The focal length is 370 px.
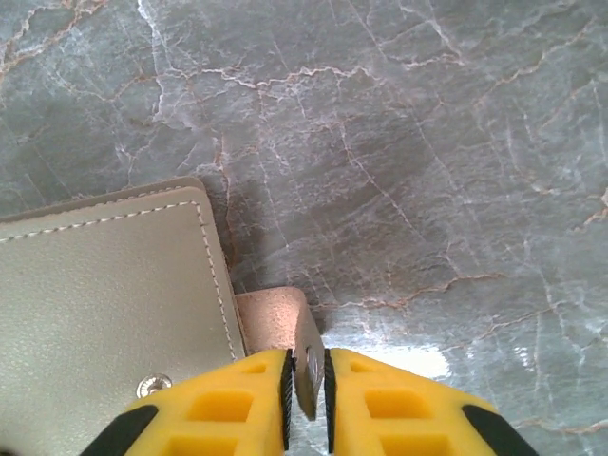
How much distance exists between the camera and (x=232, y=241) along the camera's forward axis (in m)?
0.12

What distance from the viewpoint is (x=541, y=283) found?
4.19 inches

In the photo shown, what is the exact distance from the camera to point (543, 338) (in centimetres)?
10.9

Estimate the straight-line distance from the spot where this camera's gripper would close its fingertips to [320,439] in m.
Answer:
0.05

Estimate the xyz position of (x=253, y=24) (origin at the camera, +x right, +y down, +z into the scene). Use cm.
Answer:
(-1.6, -5.7, 10.5)

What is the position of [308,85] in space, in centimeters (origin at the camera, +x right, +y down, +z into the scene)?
(0.0, -4.0, 10.6)

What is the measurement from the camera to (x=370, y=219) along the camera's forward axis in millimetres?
111

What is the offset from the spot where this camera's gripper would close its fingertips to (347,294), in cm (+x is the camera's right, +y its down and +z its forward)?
(1.2, -1.3, 2.3)

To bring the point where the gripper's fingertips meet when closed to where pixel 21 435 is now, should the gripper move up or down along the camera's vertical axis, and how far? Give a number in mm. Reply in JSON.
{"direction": "down", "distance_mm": 22}

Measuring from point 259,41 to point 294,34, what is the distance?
1.0cm

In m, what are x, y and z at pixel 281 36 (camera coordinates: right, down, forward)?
(-0.007, -0.053, 0.105)

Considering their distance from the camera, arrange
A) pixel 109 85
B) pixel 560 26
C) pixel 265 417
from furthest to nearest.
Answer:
pixel 109 85, pixel 560 26, pixel 265 417

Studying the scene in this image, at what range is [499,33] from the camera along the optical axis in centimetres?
9.6

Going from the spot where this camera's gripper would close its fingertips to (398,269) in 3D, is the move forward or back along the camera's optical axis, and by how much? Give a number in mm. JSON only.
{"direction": "forward", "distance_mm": 19}

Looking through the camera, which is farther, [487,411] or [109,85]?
[109,85]

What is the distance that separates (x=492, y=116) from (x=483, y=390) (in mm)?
83

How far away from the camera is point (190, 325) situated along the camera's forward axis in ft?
0.34

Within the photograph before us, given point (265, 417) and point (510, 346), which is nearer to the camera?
point (265, 417)

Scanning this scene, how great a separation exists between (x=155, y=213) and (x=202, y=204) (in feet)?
0.04

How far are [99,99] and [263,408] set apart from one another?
10.7cm

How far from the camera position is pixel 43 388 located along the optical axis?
10.1 centimetres

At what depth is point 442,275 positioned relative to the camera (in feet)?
0.36

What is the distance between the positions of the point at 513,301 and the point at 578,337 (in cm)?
2.1

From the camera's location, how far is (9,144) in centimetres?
12.5

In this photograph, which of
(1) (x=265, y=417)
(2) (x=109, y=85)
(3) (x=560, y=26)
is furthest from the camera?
(2) (x=109, y=85)

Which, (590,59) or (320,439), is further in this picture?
(320,439)
